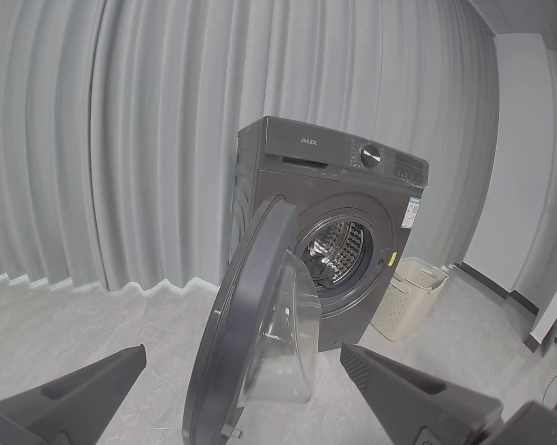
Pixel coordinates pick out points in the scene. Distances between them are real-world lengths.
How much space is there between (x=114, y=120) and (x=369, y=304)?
1331mm

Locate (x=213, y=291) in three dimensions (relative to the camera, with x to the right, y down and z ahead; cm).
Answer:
(-36.3, 39.1, 110.4)

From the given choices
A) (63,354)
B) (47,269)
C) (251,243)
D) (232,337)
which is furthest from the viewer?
(47,269)

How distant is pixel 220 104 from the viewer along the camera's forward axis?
2.744 feet

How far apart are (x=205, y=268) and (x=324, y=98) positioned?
110.3 centimetres

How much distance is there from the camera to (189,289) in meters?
1.075

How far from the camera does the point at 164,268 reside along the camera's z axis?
3.374 feet

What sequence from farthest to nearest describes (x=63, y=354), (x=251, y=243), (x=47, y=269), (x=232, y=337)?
(x=47, y=269) > (x=63, y=354) > (x=251, y=243) > (x=232, y=337)

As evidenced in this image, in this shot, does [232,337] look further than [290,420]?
No

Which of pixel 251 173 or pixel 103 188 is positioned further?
pixel 103 188

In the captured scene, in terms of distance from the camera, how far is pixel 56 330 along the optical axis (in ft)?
1.728

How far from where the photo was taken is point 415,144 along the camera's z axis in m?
1.301

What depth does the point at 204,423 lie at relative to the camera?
13.8 cm

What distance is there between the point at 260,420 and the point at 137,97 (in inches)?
51.45

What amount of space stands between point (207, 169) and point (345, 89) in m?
0.816

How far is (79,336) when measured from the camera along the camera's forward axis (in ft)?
1.840

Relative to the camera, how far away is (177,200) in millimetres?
897

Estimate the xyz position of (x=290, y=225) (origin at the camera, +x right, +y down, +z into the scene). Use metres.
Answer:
(0.014, 0.003, 0.258)

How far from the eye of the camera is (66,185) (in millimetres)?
661

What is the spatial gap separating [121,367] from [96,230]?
1062mm

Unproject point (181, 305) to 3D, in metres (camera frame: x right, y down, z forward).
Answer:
(-0.485, 0.426, 0.943)

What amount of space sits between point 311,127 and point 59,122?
103.3 centimetres

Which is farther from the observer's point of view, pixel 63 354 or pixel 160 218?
pixel 160 218
